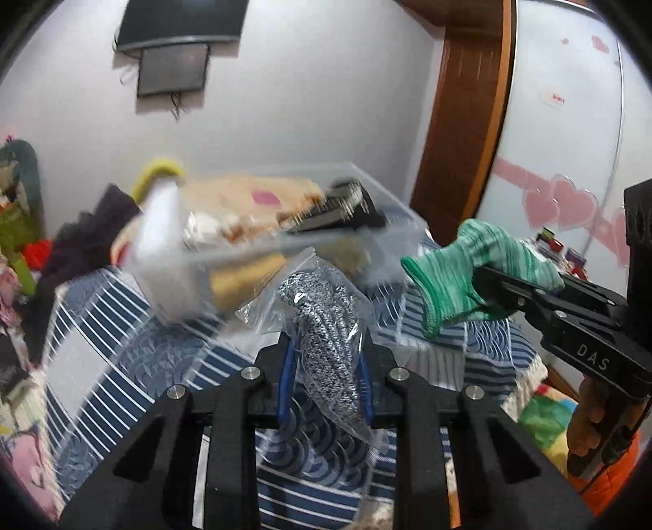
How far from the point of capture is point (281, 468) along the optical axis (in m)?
0.118

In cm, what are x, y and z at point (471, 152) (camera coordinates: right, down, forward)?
(113.6, -87.0, 158.4)

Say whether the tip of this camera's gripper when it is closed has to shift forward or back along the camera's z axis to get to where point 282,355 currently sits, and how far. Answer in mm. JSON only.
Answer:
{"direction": "back", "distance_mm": 41}

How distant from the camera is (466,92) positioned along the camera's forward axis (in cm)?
142.7

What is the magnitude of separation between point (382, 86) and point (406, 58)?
1.273ft

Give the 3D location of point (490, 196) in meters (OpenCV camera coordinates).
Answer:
(0.861, -0.351, 1.072)

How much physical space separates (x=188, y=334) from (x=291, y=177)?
0.729 ft

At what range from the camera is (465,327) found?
22.9cm

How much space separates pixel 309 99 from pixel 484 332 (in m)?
1.620

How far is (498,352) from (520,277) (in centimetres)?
13.1

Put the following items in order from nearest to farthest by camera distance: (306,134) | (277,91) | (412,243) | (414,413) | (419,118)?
(414,413), (412,243), (277,91), (306,134), (419,118)

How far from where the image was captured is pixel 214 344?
0.181 meters

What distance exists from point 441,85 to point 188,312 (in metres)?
2.404

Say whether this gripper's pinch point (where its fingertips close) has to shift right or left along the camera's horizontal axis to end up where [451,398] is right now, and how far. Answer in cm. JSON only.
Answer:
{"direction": "right", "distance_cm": 4.2}

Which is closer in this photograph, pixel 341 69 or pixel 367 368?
pixel 367 368

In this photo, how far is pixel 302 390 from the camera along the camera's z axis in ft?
0.547

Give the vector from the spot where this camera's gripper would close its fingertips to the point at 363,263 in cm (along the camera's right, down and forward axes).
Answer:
(3.4, -3.5, 9.7)

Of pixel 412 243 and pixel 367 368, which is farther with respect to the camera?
pixel 412 243

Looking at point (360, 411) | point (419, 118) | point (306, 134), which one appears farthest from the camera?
point (419, 118)

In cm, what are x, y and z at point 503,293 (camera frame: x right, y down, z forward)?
(10.6, 1.8, 12.1)

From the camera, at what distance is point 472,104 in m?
1.424

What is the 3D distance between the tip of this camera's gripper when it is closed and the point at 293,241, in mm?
72

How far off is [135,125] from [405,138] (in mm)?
2045

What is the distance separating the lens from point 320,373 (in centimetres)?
9.1

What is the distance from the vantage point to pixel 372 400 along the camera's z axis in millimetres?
70

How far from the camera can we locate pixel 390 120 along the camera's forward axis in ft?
5.708
